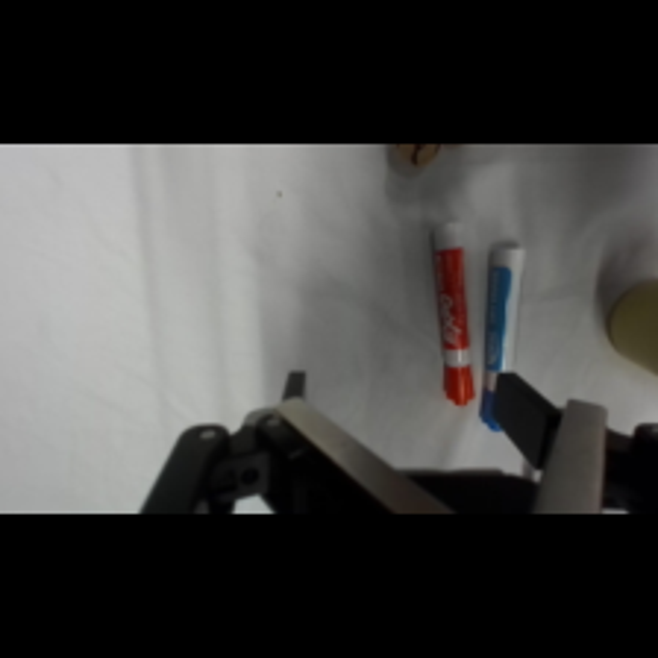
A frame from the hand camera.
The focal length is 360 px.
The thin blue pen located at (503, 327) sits 0.235 metres from the camera.
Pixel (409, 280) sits 0.237 metres from the camera.
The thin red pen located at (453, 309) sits 0.230 metres from the camera.
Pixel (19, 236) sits 0.253 metres from the camera.
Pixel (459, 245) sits 0.227 metres from the camera.
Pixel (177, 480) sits 0.082 metres from the camera.
